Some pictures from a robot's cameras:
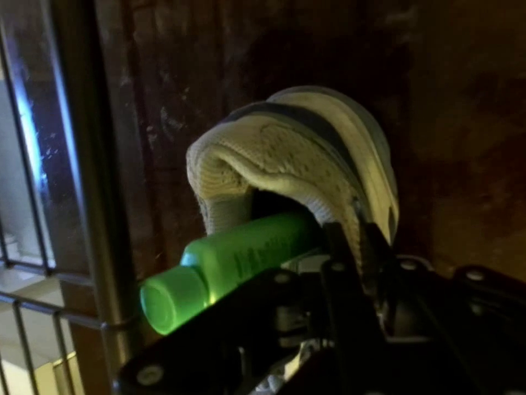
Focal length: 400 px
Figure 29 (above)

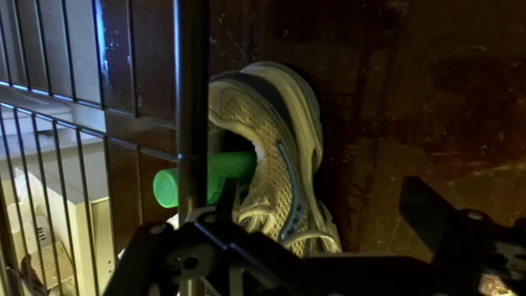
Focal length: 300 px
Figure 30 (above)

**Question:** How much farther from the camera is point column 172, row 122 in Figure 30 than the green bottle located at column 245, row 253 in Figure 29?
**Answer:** 8 inches

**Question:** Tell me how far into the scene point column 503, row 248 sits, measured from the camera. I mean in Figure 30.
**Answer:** Around 4 inches

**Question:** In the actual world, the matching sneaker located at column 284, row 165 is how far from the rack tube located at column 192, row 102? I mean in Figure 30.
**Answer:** Around 4 inches

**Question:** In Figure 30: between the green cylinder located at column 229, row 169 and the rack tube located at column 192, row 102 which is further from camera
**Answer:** The green cylinder

